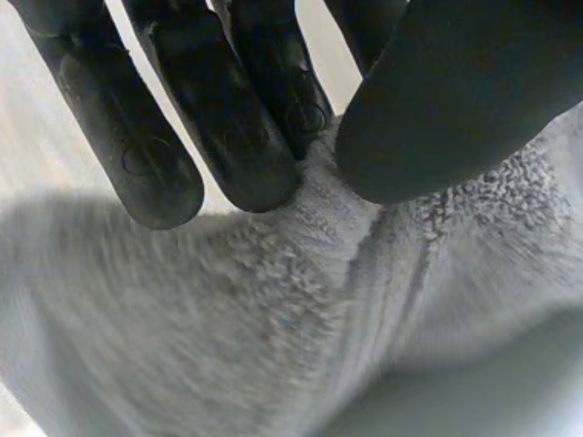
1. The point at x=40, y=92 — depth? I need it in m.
Looks like 0.55 metres.
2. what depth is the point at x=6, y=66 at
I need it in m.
0.55 metres from the camera.
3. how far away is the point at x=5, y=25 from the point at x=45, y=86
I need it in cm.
About 6 centimetres apart.
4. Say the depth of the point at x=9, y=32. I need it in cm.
Roughly 54 centimetres.
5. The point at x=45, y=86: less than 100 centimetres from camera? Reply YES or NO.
YES
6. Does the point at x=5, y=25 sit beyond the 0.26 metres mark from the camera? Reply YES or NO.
YES
